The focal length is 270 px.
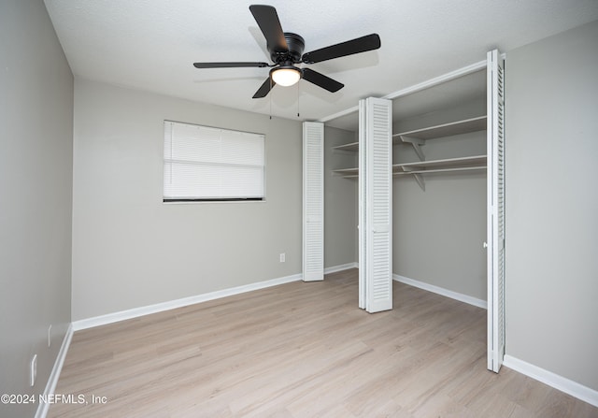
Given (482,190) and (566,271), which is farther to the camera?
(482,190)

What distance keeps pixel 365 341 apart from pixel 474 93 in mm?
2908

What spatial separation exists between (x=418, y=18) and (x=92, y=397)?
3286 millimetres

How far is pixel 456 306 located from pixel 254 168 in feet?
10.3

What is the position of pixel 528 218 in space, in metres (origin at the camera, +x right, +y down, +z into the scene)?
(1.73, 0.07, 2.04)

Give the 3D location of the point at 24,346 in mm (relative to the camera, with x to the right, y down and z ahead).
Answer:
(-1410, 706, 1395)

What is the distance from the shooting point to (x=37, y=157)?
1.61 metres

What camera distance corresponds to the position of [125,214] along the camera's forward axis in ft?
9.61

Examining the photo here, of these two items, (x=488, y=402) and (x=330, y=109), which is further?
(x=330, y=109)

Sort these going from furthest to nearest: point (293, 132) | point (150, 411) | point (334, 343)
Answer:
point (293, 132), point (334, 343), point (150, 411)

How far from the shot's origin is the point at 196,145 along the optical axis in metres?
3.35

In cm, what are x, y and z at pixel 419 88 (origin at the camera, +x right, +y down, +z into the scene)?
(125, -125, 282)

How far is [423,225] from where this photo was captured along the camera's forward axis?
13.0 feet

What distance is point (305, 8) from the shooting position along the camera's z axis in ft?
5.49

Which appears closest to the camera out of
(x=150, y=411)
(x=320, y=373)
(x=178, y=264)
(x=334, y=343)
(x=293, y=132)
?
(x=150, y=411)

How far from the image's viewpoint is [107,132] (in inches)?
111

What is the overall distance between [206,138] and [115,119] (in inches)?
37.8

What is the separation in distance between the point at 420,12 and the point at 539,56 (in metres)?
1.03

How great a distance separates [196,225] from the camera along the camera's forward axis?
11.1 ft

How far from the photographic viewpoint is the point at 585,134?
1.79 metres

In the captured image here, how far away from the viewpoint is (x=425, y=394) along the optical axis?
1.83 meters

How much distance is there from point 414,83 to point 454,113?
1055 millimetres

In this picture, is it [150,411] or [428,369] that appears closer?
[150,411]
